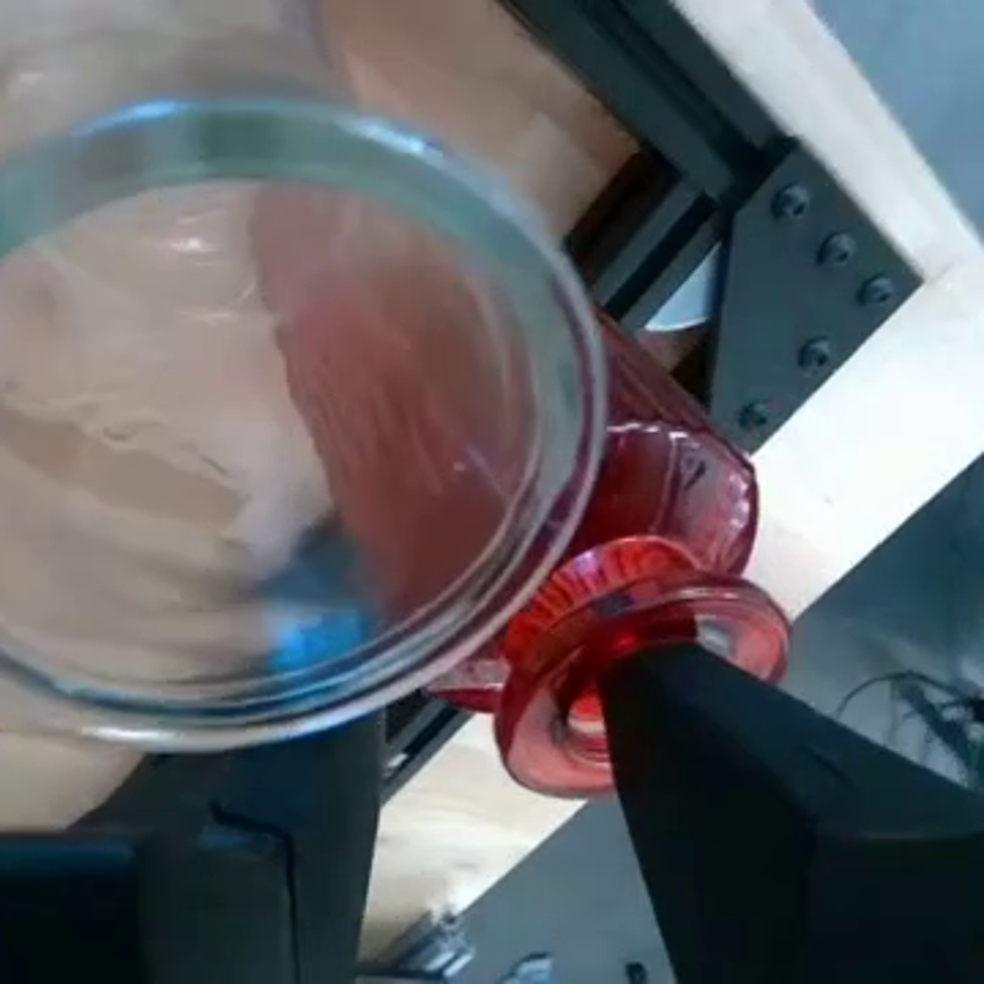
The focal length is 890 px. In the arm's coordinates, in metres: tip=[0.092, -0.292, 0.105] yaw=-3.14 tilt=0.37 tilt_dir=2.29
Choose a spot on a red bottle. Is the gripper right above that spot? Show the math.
Red bottle: pixel (602, 591)
Going straight down, the gripper lands at: (502, 644)
Offset right in the image: about 0.009 m
Offset up in the image: about 0.011 m
Image right, in the arm's axes = (cos(yaw), sin(yaw)) = (cos(-3.14), sin(-3.14)) = (-1.000, -0.002)
Image up, in the arm's axes = (-sin(yaw), cos(yaw)) = (0.002, -1.000)
Move = offset right * image right + offset up * image up = 0.009 * (-1.000, -0.002) + 0.011 * (0.002, -1.000) = (-0.009, -0.011) m
New position = tip + move = (0.092, -0.292) + (-0.009, -0.011) = (0.083, -0.303) m
Distance to move = sqrt((-0.009)^2 + (-0.011)^2) = 0.014 m
Lined up (within 0.02 m)? 0.014 < 0.02, so yes
